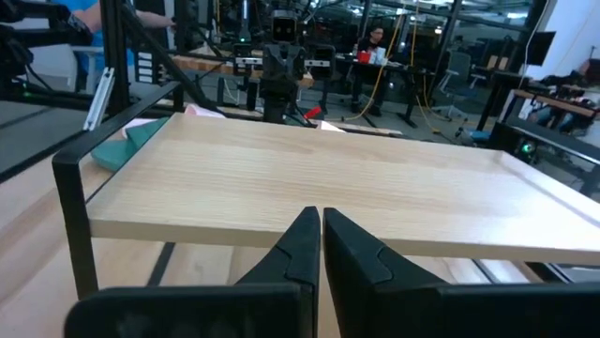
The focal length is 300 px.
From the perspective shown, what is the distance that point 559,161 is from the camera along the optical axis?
9.755ft

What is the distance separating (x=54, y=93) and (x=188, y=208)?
78.6cm

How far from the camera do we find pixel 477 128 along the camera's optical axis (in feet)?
14.086

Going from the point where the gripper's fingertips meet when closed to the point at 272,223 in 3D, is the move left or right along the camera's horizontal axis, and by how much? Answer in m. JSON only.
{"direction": "left", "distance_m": 0.025}

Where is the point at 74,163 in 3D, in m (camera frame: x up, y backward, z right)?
(0.001, -0.136, -0.101)

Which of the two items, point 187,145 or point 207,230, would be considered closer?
point 207,230

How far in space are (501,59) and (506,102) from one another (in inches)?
21.57

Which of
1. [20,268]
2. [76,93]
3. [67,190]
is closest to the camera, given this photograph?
[67,190]

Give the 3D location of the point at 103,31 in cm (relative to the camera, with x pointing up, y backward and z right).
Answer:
(28.2, -63.2, -40.7)

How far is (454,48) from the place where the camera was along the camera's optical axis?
4.657 metres

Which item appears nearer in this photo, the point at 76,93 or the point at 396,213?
the point at 396,213

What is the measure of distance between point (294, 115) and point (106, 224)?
62.3 centimetres

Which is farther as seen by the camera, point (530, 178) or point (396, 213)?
point (530, 178)

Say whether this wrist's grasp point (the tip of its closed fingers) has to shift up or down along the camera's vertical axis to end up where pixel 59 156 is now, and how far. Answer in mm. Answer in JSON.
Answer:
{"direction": "up", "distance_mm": 23}

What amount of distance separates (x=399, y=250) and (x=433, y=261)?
265mm

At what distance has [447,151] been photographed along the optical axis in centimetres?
34.4

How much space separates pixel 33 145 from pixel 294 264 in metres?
0.640

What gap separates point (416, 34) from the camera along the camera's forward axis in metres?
4.551

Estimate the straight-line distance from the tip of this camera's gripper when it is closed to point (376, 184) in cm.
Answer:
13.4

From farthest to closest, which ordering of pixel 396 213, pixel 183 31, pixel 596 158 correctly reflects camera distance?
pixel 596 158, pixel 183 31, pixel 396 213

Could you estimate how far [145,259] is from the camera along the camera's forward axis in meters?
0.322

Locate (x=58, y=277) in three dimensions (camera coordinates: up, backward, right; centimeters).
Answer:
(-10.4, -28.4, -22.5)

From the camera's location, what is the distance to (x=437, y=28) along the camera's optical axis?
4.571 metres

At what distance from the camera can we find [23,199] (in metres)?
0.378

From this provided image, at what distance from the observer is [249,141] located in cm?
27.7

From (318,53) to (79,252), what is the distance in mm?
503

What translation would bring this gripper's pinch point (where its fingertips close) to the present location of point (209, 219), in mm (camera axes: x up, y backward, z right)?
(-9, -51, -57)
